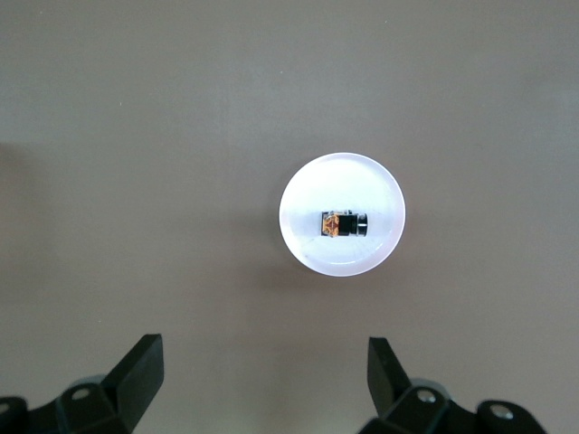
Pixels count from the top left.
| depth at the plate (mm) | 521 |
| estimated width of the plate (mm) | 188 |
